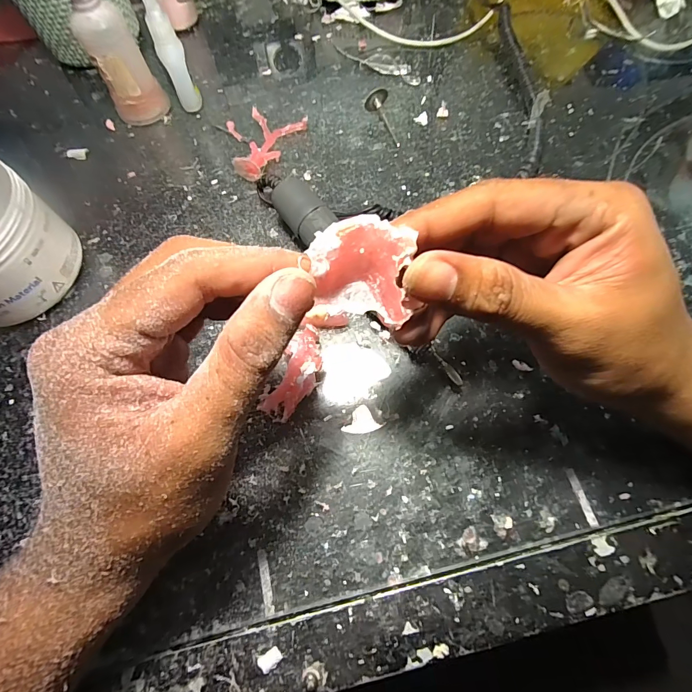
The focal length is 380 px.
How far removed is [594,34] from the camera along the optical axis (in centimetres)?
34.6

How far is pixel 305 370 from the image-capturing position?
21.7cm

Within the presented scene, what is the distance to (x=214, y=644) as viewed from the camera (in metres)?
0.182

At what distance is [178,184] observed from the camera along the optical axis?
29.5cm

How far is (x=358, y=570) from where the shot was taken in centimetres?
19.0

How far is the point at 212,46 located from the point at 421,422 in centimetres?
40.2

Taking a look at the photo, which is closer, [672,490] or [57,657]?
[57,657]

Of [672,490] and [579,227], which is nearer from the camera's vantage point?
[579,227]

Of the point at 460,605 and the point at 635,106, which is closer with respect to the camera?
the point at 460,605

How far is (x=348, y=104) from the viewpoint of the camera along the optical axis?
1.059 ft

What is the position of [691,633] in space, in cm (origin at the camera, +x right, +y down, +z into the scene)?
(78.0, 64.7, 84.9)

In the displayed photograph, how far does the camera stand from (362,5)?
1.191 ft

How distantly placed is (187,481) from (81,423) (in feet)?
0.115

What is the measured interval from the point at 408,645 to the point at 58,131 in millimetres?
456

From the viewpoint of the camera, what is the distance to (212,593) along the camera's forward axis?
188 millimetres

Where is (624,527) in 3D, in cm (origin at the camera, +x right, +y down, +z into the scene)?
(14.3, 9.3, 19.3)

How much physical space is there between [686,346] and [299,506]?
0.185 m

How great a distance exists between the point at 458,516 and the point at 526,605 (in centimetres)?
4.9

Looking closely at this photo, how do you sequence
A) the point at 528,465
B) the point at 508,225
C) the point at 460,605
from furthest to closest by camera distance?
the point at 528,465 → the point at 460,605 → the point at 508,225

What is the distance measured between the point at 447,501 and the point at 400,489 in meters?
0.025

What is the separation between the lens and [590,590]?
0.183 m

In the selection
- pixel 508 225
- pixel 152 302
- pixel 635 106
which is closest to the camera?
pixel 152 302

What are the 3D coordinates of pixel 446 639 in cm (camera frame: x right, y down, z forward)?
(4.8, 13.9, 17.8)
